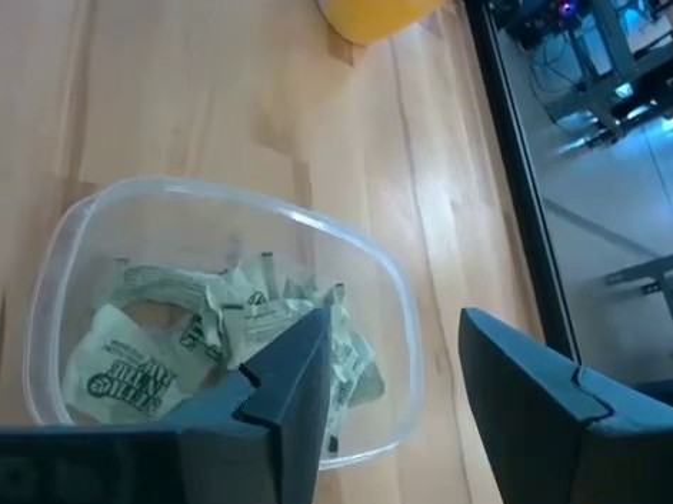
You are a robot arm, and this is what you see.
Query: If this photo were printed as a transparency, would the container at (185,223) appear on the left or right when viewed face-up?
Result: Left.
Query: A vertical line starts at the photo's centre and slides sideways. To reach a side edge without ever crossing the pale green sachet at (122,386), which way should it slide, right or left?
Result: Right.
